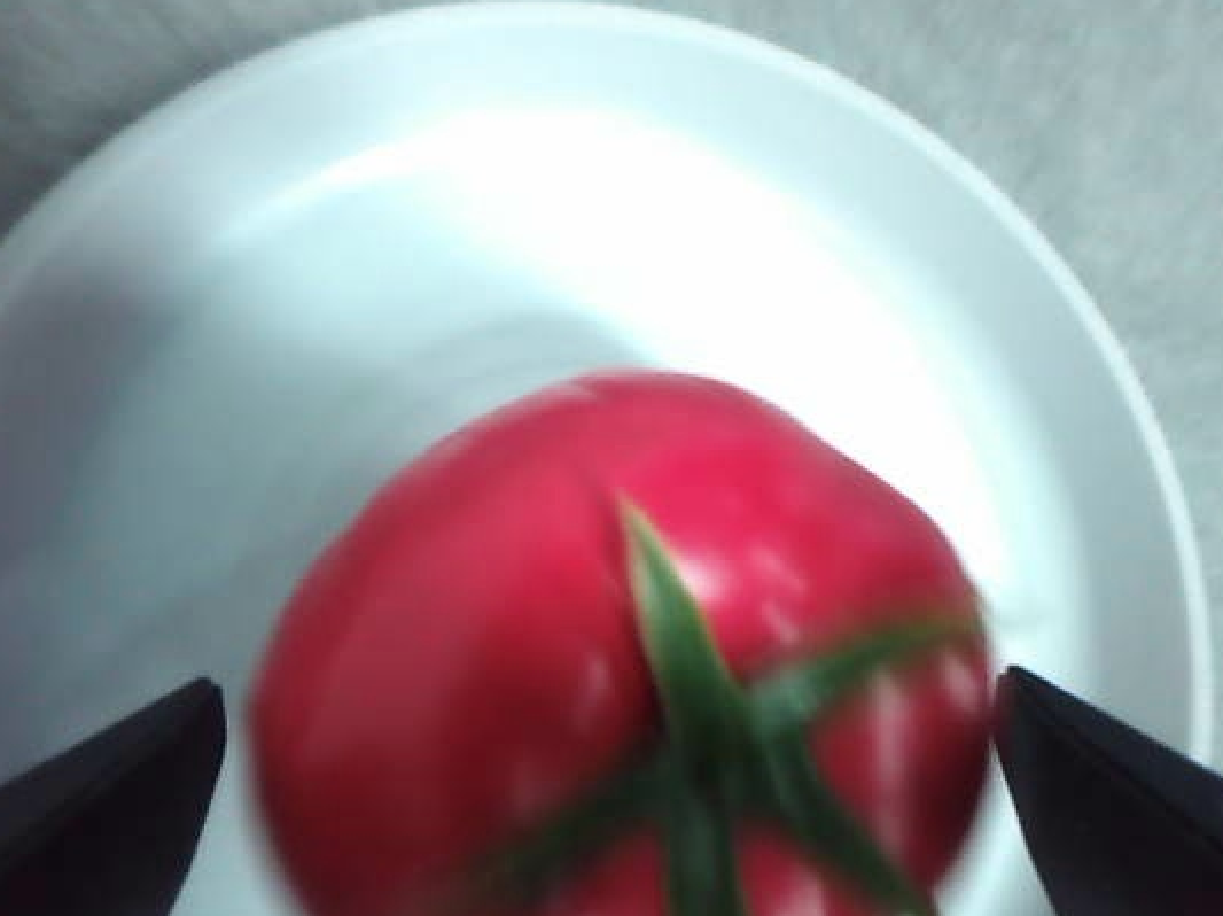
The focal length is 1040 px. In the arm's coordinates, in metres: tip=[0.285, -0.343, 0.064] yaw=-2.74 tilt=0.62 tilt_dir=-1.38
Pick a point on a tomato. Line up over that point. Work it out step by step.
Tomato: at (455, 685)
Going straight down, the gripper lands at: (622, 701)
Gap right in the picture ≈ -0.019 m
Gap up in the picture ≈ 0.002 m
Picture right, in the arm's axes = (cos(yaw), sin(yaw)) = (cos(-2.74), sin(-2.74)) = (-0.920, -0.391)
Picture up, in the arm's axes = (-sin(yaw), cos(yaw)) = (0.391, -0.920)
Move = gap right × picture right + gap up × picture up = -0.019 × (-0.920, -0.391) + 0.002 × (0.391, -0.920) = (0.018, 0.006) m
New position = tip + move = (0.285, -0.343) + (0.018, 0.006) = (0.303, -0.337) m
Distance to move = √(0.018² + 0.006²) = 0.019 m
Lined up before moving (within 0.02 m)? 0.019 < 0.02, so yes
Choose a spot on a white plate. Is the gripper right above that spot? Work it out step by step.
White plate: at (409, 219)
Going straight down, the gripper lands at: (622, 701)
Gap right in the picture ≈ -0.028 m
Gap up in the picture ≈ 0.075 m
Picture right, in the arm's axes = (cos(yaw), sin(yaw)) = (cos(-2.74), sin(-2.74)) = (-0.920, -0.391)
Picture up, in the arm's axes = (-sin(yaw), cos(yaw)) = (0.391, -0.920)
Move = gap right × picture right + gap up × picture up = -0.028 × (-0.920, -0.391) + 0.075 × (0.391, -0.920) = (0.055, -0.058) m
New position = tip + move = (0.285, -0.343) + (0.055, -0.058) = (0.340, -0.401) m
Distance to move = √(0.055² + (-0.058)²) = 0.080 m
Lined up (within 0.02 m)? 0.080 ≥ 0.02, so no
